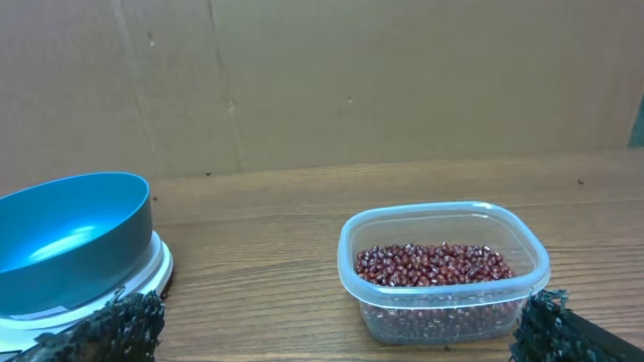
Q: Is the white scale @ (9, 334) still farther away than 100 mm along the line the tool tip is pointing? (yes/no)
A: yes
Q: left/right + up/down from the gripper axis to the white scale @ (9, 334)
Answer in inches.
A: 11.0 to the left, 6.9 down
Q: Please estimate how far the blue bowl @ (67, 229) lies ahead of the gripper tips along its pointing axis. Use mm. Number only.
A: 261
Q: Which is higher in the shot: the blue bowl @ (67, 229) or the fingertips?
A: the blue bowl @ (67, 229)
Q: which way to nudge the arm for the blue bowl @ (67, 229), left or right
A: left
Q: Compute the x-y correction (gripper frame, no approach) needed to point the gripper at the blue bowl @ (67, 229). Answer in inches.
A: 11.8 to the left, 5.6 down
